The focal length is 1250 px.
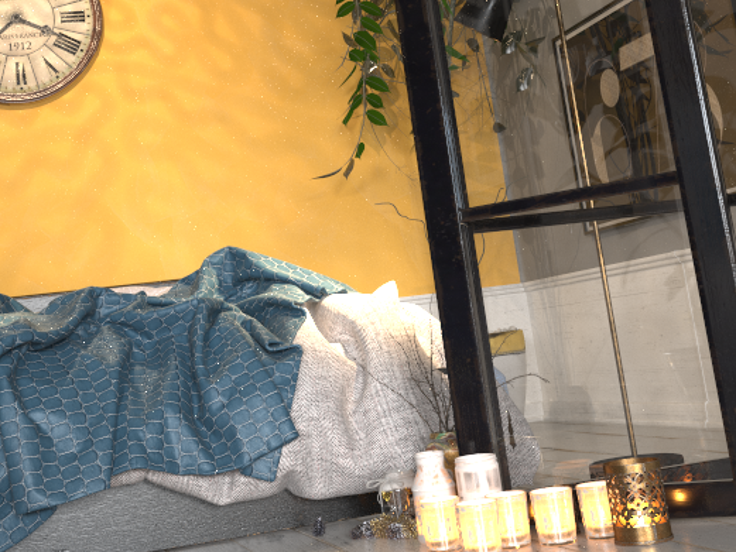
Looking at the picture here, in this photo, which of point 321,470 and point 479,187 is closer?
point 479,187

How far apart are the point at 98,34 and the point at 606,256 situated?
10.6ft

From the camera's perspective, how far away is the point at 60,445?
2.87 metres

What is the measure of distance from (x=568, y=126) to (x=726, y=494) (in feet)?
2.55

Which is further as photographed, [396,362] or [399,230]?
[399,230]

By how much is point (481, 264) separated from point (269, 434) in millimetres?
646

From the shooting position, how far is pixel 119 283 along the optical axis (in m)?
5.19

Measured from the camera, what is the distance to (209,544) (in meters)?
3.07

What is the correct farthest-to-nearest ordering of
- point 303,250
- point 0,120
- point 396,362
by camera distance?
point 303,250, point 0,120, point 396,362

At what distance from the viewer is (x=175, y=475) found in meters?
2.95

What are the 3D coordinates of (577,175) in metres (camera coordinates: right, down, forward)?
(0.44, -0.21, 2.62)

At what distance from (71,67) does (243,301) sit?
2164mm

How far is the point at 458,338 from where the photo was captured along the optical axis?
2.75 m

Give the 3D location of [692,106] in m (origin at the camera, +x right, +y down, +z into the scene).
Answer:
(0.65, -0.34, 2.49)

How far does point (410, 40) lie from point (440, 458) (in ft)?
2.98

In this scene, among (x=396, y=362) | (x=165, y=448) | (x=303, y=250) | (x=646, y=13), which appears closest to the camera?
(x=646, y=13)

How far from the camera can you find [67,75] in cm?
516

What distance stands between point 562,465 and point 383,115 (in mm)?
3155

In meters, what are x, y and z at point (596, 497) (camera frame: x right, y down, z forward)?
(0.43, 0.41, 2.46)

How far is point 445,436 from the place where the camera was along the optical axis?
115 inches

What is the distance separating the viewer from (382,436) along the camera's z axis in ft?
9.93

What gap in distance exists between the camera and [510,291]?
8.86ft

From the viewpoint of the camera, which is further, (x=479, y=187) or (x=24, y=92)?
(x=24, y=92)
